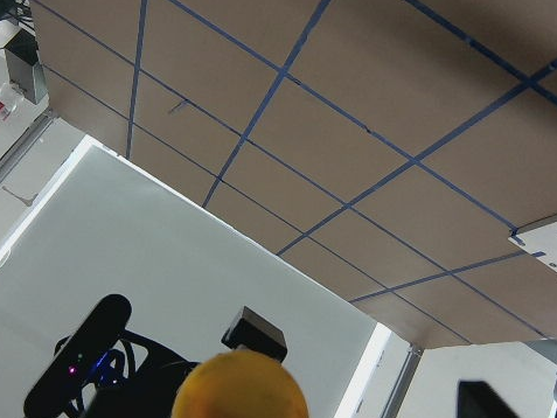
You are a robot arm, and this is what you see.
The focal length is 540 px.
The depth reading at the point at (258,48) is 0.781 m.
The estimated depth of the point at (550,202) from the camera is 0.768 m.
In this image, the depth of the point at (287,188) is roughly 1.115 m.
